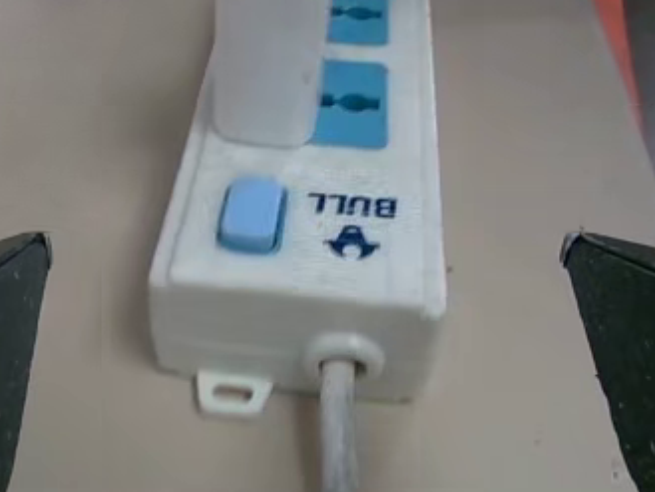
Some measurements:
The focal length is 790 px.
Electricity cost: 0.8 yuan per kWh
- Tell me the distance from the camera to the point at (100, 116).
- Estimated at 22.7 centimeters.
- Is the gap between the camera and the point at (325, 4) smaller than 10 centimeters? (yes/no)
- No
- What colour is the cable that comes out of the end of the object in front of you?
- White or light grey
- Quick one: depth of the point at (275, 12)?
- Depth: 15.2 centimeters.
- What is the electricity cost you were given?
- 0.8 yuan per kWh
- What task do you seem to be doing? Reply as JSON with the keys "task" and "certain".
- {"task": "approaching a power strip, perhaps to grasp it or press its switch", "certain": false}
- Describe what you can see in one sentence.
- A white BULL power strip with blue sockets and a light blue switch lies on a beige surface, with dark gripper fingers at either side of the view.
- Along the viewing direction, how far away is the point at (110, 184)?
- Depth: 20.9 centimeters.
